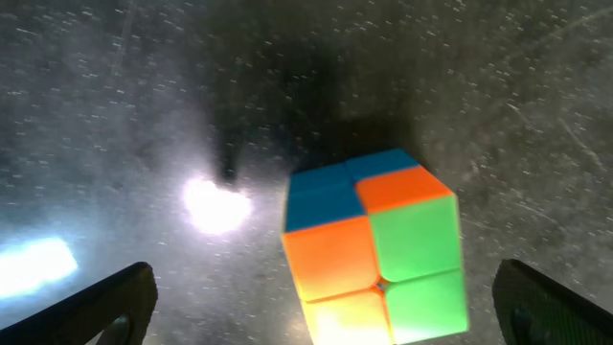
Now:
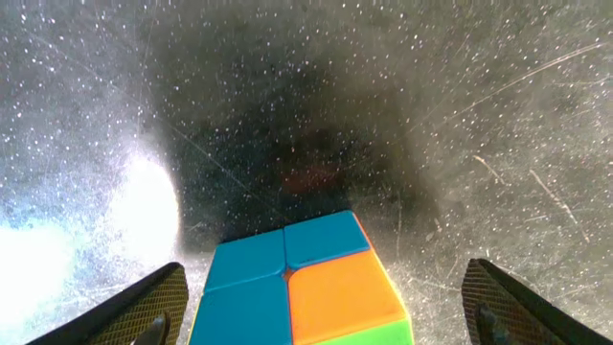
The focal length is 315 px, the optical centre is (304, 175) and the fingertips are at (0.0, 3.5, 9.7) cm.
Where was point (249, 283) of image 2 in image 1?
[323, 189]
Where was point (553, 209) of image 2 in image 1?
[581, 156]
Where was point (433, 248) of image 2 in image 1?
[469, 188]
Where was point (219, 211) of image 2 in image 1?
[293, 146]
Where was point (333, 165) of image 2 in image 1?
[387, 109]
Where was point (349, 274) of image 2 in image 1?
[404, 178]
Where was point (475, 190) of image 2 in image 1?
[508, 135]
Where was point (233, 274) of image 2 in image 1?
[309, 187]
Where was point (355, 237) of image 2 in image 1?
[406, 160]
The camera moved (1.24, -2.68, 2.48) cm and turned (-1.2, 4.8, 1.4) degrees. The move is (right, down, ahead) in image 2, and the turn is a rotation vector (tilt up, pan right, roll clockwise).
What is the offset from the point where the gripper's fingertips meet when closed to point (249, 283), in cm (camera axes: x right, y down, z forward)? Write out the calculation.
In image 1: (323, 189)
Lens distortion: small
Without the rotation = (323, 189) rotated by (1.2, -4.8, -1.4) degrees = (297, 182)
Disparity in y = 182 - 283 = -101 px
Pixels from centre = 182 - 175 = 7 px
Depth = (focal length × move down - pixels from centre × move ahead) / disparity = (315 × (-2.68) - 7 × 2.48) / (-101) = (-844.2 - 17.36) / (-101) = -861.56 / (-101) = 8.5 cm
Right of the camera = (x - centre x) × depth / focal length = (249 - 304) × 8.5 / 315 = -1.5 cm
Down from the camera = (y - centre y) × depth / focal length = (283 - 175) × 8.5 / 315 = 2.9 cm
Offset = (right, down, depth) - fingertips = (-1.5, 2.9, 8.5) - (0.0, 3.5, 9.7) = (-1.5, -0.6, -1.2) cm
Between the fingers? maybe
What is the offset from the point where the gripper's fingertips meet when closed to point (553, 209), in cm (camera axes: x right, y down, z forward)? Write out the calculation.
In image 1: (581, 156)
Lens distortion: small
Without the rotation = (581, 156) rotated by (1.2, -4.8, -1.4) degrees = (537, 145)
Disparity in y = 145 - 209 = -64 px
Pixels from centre = 145 - 175 = -30 px
Depth = (focal length × move down - pixels from centre × move ahead) / disparity = (315 × (-2.68) - (-30) × 2.48) / (-64) = (-844.2 - (-74.4)) / (-64) = -769.8 / (-64) = 12.0 cm
Right of the camera = (x - centre x) × depth / focal length = (553 - 304) × 12.0 / 315 = 9.5 cm
Down from the camera = (y - centre y) × depth / focal length = (209 - 175) × 12.0 / 315 = 1.3 cm
Offset = (right, down, depth) - fingertips = (9.5, 1.3, 12.0) - (0.0, 3.5, 9.7) = (9.5, -2.2, 2.3) cm
Between the fingers? no
